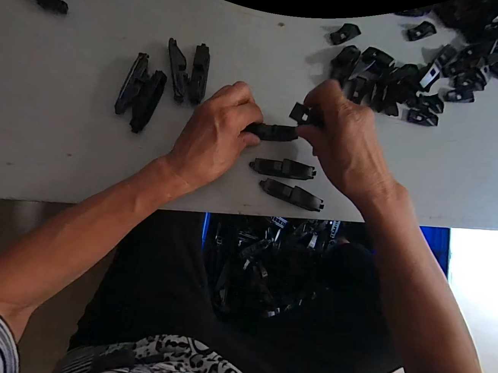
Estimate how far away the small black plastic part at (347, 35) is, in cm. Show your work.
Edge pixels: (330, 40), (358, 26)
Actual size ≈ 4.4 cm
Apparent size = √((358 − 330)² + (40 − 26)²) = 31 px
Focal length ≈ 250 px
Depth = focal length × actual size ÷ apparent size = 250 × 4.4 ÷ 31 = 35.5 cm
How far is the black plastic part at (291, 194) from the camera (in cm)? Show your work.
Edge pixels: (259, 182), (323, 207)
Actual size ≈ 8.6 cm
Apparent size = √((323 − 259)² + (207 − 182)²) = 69 px
Depth = focal length × actual size ÷ apparent size = 250 × 8.6 ÷ 69 = 31.2 cm
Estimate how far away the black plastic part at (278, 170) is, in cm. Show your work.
Edge pixels: (249, 163), (316, 173)
Actual size ≈ 8.5 cm
Apparent size = √((316 − 249)² + (173 − 163)²) = 68 px
Depth = focal length × actual size ÷ apparent size = 250 × 8.5 ÷ 68 = 31.2 cm
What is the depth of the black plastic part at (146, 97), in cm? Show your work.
Edge pixels: (161, 71), (131, 131)
Actual size ≈ 8.3 cm
Apparent size = √((161 − 131)² + (131 − 71)²) = 67 px
Depth = focal length × actual size ÷ apparent size = 250 × 8.3 ÷ 67 = 31.0 cm
